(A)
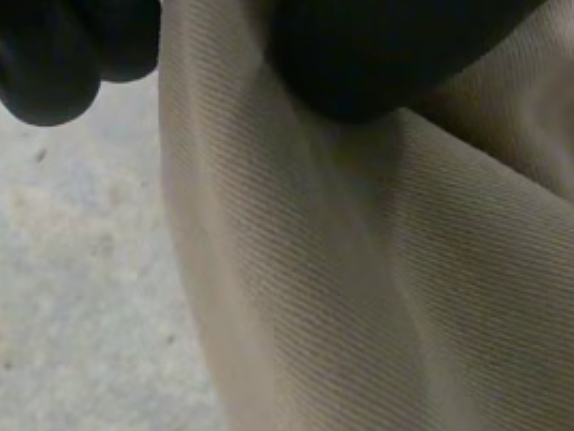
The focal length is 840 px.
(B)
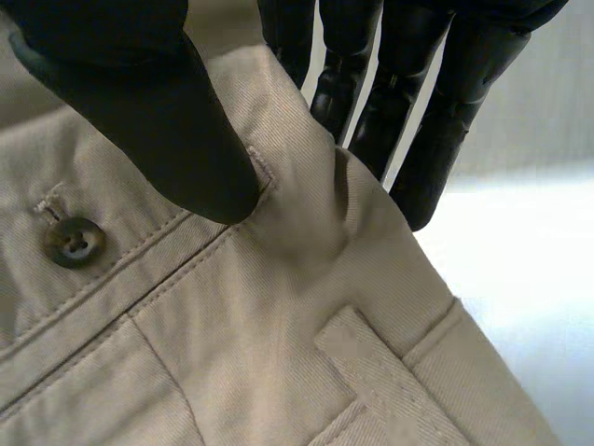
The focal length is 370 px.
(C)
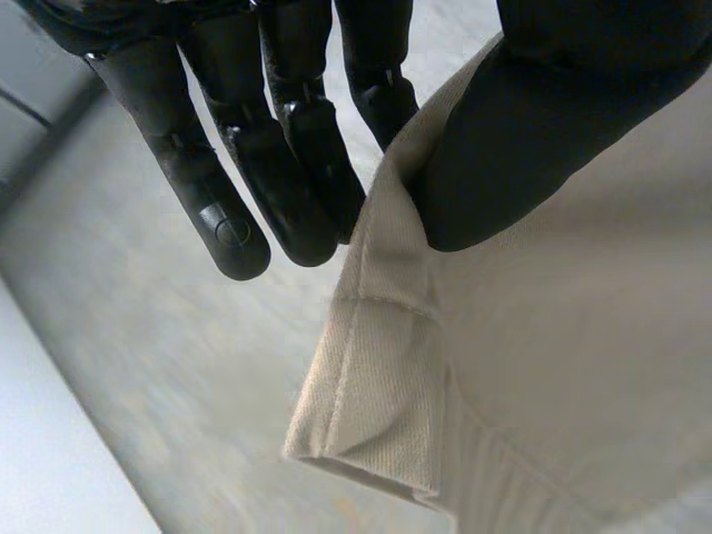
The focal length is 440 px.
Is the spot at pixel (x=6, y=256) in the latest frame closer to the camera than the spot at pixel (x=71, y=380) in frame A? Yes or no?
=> no
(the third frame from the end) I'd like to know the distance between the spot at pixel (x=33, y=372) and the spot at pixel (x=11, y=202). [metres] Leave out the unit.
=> 0.128
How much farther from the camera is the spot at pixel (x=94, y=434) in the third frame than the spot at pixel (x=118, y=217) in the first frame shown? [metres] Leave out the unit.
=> 0.137
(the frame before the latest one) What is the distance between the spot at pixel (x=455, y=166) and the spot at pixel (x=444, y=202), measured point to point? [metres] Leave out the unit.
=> 0.072
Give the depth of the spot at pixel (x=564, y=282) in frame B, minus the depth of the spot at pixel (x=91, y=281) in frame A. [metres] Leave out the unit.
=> -0.277
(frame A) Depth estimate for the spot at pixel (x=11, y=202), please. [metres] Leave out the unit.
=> 0.623
